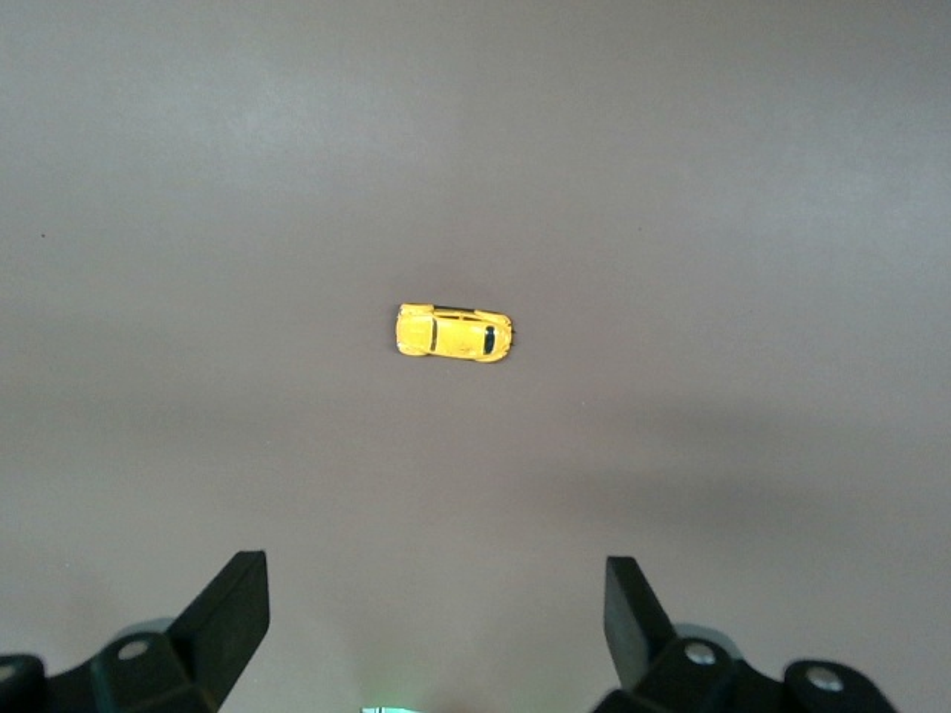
- how far is the yellow beetle car at [473, 334] away from the gripper tips
- 14.0 inches.
